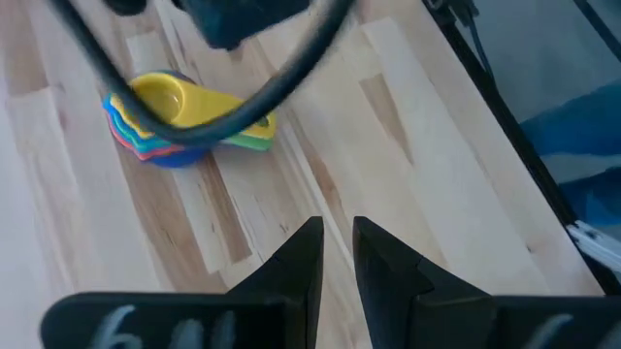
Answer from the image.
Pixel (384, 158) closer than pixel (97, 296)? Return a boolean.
false
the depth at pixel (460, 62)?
approx. 38.5 cm
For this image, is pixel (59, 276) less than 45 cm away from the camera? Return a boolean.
true
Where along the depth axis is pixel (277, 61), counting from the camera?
approx. 36.3 cm
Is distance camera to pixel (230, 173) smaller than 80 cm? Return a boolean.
true
